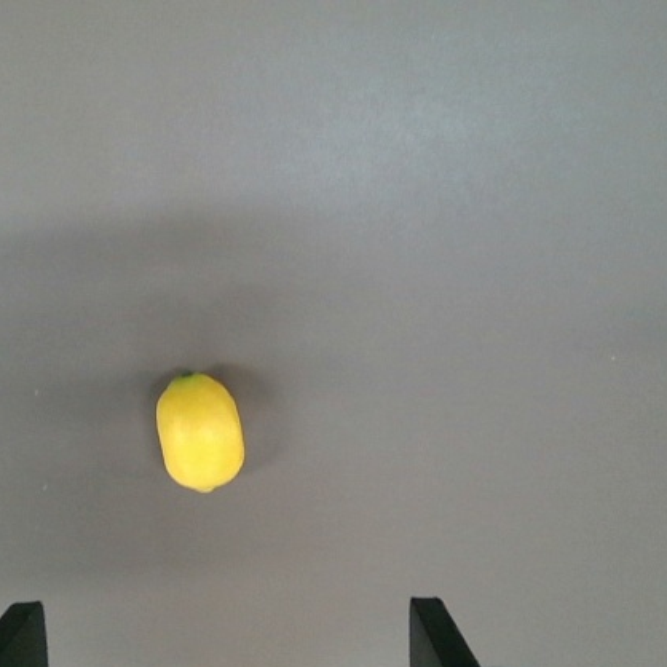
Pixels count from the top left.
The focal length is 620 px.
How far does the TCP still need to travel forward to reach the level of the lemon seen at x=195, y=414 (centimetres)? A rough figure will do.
approximately 27 centimetres
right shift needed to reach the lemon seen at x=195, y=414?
no
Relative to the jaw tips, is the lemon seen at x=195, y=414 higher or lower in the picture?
higher
